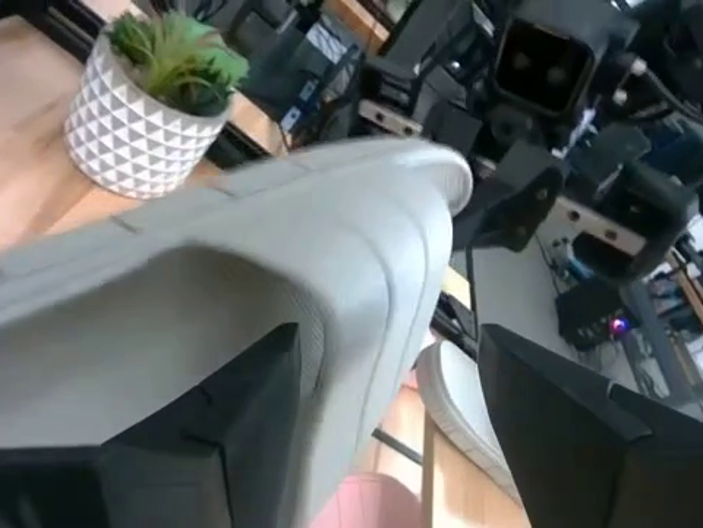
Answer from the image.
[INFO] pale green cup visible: 0
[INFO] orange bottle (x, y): no orange bottle visible
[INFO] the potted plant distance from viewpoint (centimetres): 42.8
